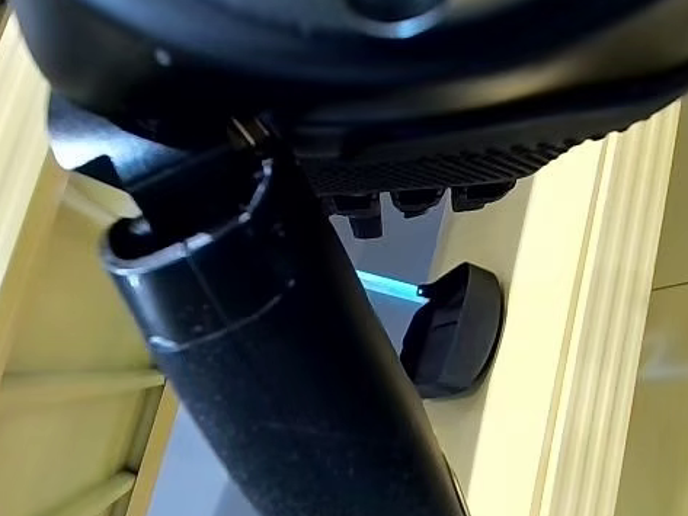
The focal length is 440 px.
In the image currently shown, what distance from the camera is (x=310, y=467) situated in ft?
0.26

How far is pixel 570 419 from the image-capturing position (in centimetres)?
29.8

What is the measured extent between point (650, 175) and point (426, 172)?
1.155 ft

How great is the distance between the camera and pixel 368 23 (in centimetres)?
5.4

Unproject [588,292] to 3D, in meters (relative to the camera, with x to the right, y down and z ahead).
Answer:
(0.182, 0.026, 0.321)

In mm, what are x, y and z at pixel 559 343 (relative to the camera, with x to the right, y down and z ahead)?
(164, 65, 325)

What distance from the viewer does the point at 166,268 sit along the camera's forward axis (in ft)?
0.21

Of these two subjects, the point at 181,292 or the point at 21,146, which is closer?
the point at 181,292

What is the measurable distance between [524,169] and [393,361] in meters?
0.04

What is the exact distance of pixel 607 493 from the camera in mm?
287

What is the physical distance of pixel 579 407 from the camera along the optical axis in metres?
0.30

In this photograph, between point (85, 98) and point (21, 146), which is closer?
point (85, 98)

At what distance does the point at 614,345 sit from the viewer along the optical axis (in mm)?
312

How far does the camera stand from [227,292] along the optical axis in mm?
66

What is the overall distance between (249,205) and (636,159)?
37.9cm

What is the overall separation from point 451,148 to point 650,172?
0.36 m

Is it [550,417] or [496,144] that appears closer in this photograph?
[496,144]

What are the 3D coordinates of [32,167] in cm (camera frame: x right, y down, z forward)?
(-20.0, -5.6, 30.2)

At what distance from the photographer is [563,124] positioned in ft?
0.21

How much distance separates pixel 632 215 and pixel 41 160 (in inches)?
16.47

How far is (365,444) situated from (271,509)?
22mm
